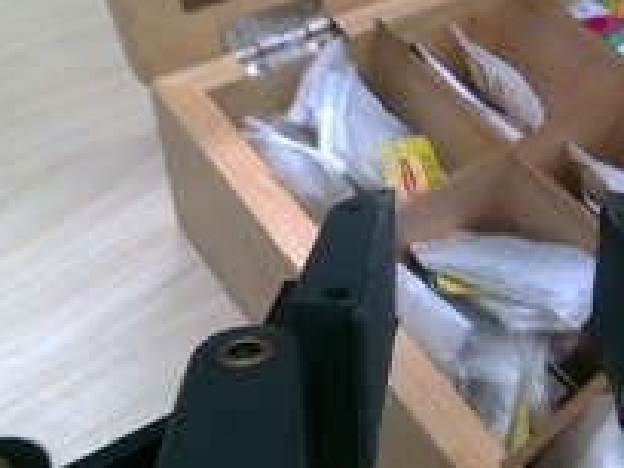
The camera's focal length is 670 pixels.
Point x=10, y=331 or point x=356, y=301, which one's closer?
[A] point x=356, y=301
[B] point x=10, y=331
A
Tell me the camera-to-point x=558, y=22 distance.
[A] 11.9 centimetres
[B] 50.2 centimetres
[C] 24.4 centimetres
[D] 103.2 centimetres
C
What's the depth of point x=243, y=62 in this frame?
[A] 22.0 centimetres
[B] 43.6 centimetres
A
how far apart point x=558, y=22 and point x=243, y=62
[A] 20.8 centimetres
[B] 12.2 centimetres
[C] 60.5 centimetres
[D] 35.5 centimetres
B
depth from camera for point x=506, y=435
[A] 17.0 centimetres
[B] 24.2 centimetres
A
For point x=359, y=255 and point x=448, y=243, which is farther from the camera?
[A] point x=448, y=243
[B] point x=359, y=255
A
